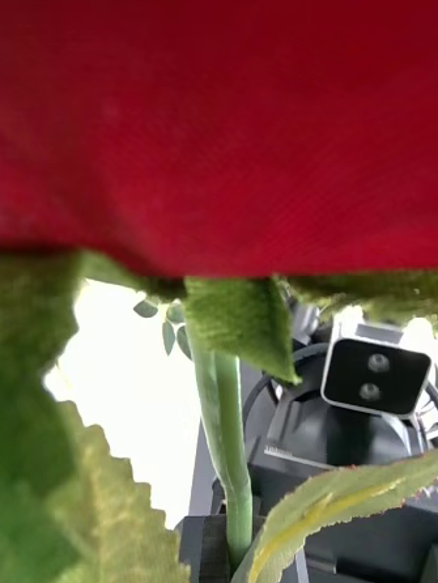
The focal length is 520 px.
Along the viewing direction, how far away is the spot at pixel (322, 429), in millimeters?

It's about 239 mm away.

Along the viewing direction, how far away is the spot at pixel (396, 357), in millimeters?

It's about 197 mm away.

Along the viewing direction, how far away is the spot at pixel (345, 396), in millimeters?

It's about 215 mm away.

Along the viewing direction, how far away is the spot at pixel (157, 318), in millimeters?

It's about 734 mm away.

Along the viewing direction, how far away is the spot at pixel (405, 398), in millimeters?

It's about 206 mm away.

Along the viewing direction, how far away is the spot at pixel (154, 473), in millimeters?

It's about 573 mm away.

